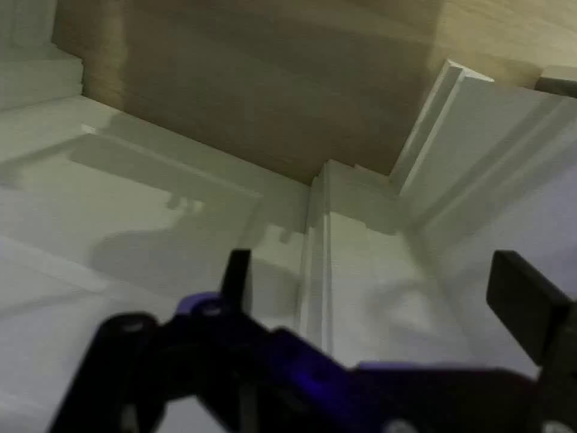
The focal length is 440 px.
**Question:** What's the z-distance of pixel column 485, row 103 from the camera? A rough figure will do.
**Answer:** 92 cm

**Question:** What's the z-distance of pixel column 9, row 75 from the camera? A rough figure will do.
**Answer:** 101 cm

**Question:** What's the z-distance of pixel column 473, row 65 from the camera? A rough figure will do.
**Answer:** 121 cm

**Question:** What's the z-distance of pixel column 89, row 225 from the camera? A rough figure will do.
**Answer:** 72 cm

**Question:** What's the z-distance of pixel column 312, row 136 from the camera? A rough figure will do.
**Answer:** 131 cm

